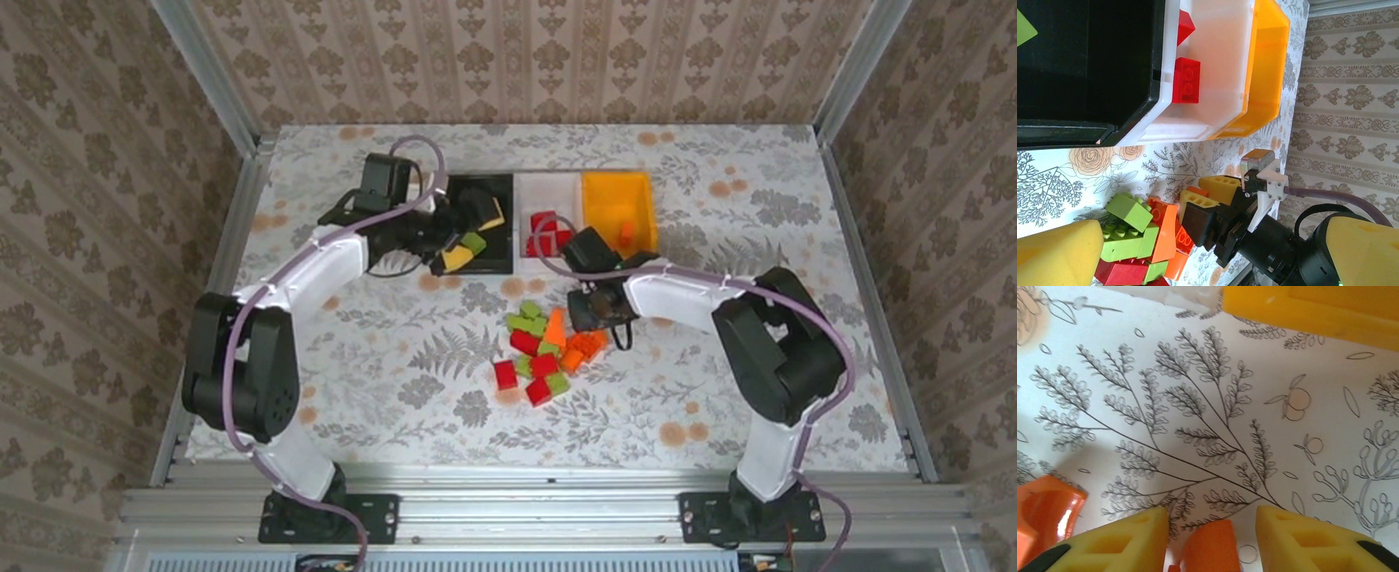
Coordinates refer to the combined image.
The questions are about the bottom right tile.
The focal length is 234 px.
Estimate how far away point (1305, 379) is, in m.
0.093
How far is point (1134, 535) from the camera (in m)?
0.069
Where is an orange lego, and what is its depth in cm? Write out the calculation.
Pixel: (1209, 548)
Edge pixels: (1185, 545), (1237, 545)
Apparent span = 1237 − 1185 = 52 px
Real span ≈ 2.2 cm
Depth = focal length × real span ÷ apparent span = 234 × 2.2 ÷ 52 = 9.9 cm
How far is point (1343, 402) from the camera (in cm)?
9.4
